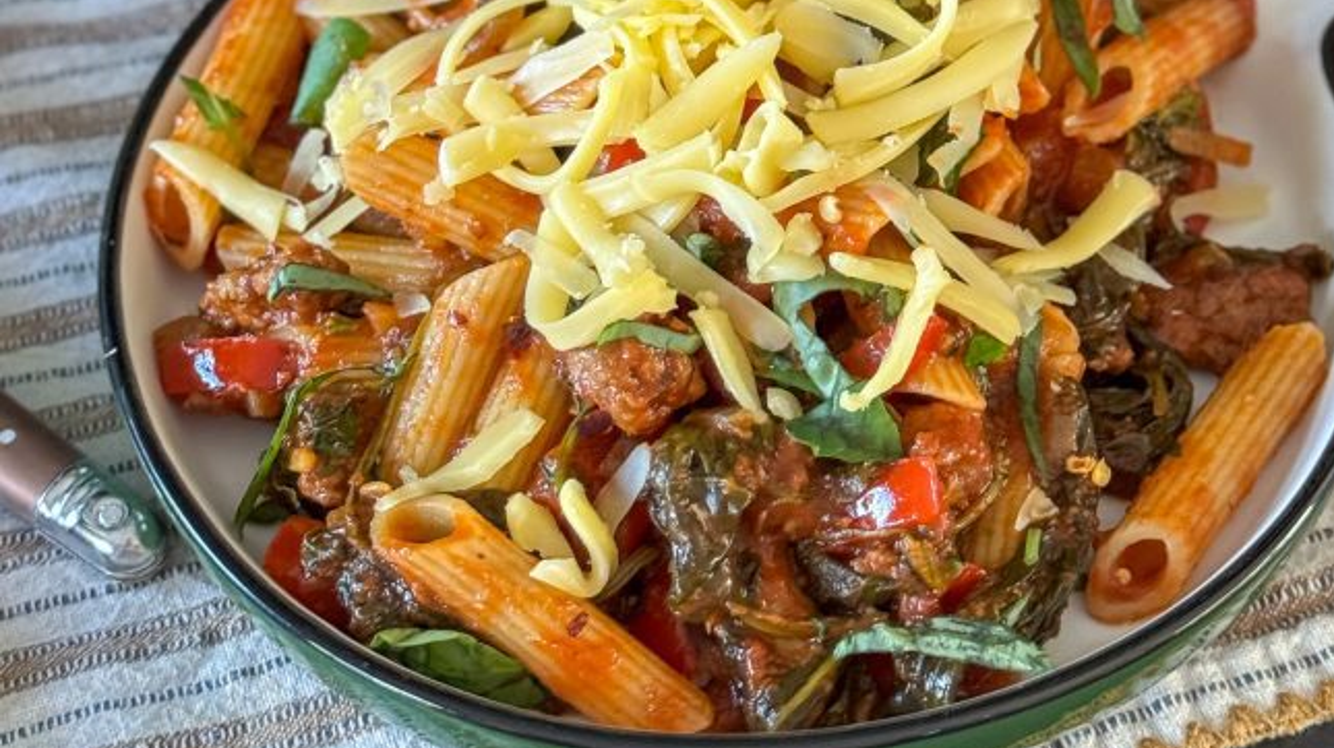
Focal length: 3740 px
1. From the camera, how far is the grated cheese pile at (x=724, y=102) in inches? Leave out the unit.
21.8
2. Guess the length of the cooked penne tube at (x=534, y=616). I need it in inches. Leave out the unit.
2.1
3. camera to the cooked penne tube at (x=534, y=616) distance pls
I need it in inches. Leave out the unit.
20.7
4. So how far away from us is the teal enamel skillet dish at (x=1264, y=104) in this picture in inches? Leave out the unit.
24.8
